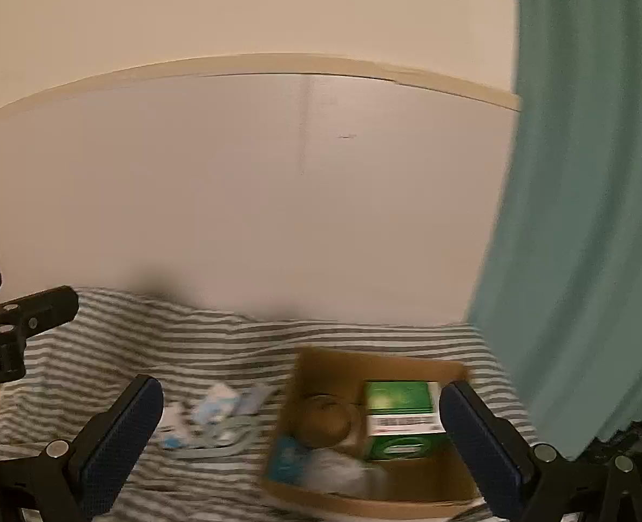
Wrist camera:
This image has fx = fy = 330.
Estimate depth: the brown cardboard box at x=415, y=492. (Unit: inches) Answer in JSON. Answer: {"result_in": 13}
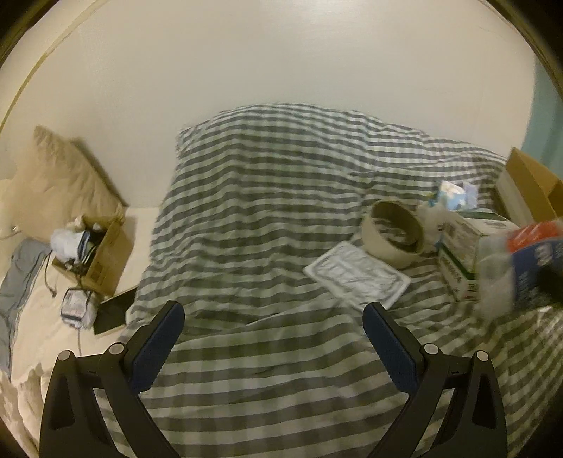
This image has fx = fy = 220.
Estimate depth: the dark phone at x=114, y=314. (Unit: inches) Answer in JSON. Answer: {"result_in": 13}
